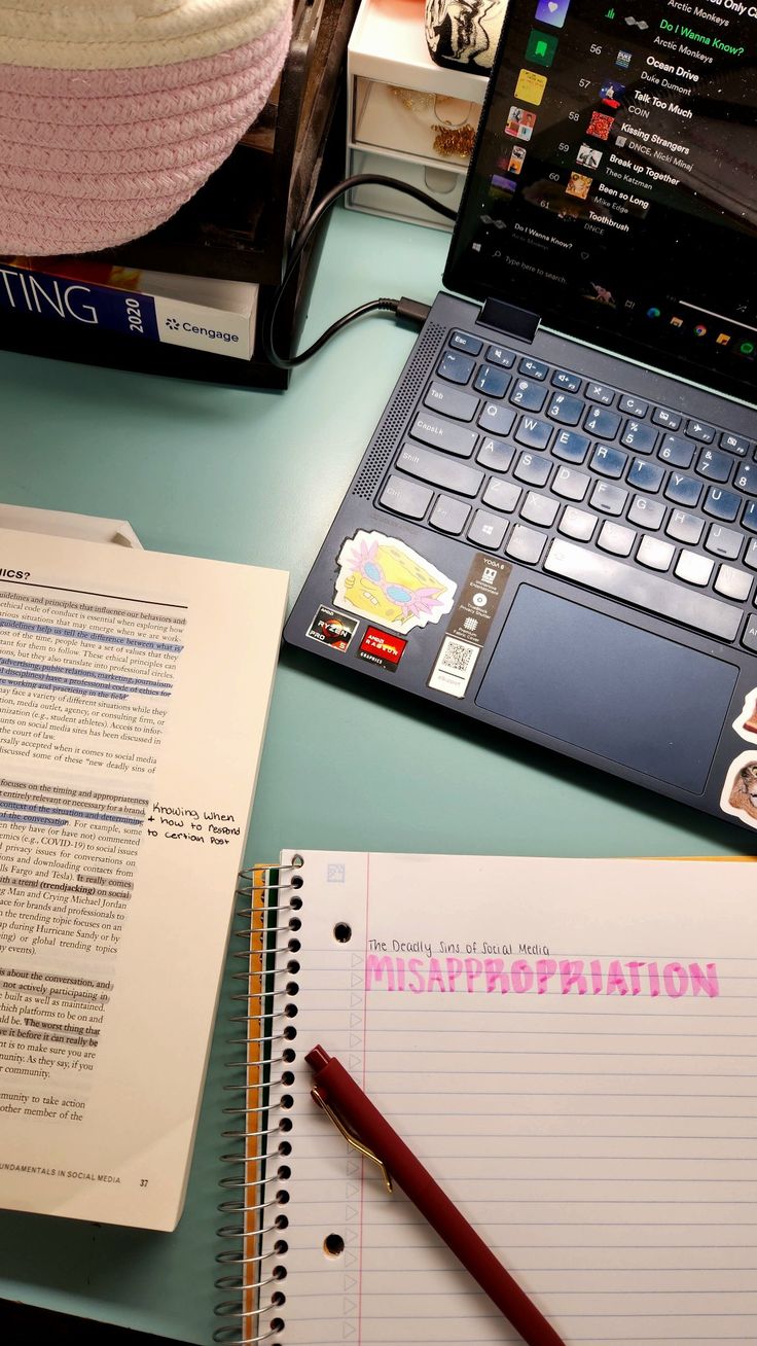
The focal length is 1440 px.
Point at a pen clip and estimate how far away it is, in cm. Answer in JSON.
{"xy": [353, 1137], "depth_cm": 52.7}
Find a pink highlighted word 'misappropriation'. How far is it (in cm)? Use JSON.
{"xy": [541, 978], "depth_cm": 55.2}
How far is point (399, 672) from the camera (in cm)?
60.2
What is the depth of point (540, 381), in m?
0.656
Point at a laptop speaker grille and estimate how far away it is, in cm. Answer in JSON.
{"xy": [399, 410], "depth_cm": 64.5}
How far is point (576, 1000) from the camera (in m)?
0.550
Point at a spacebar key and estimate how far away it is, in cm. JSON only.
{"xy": [643, 590], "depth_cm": 62.6}
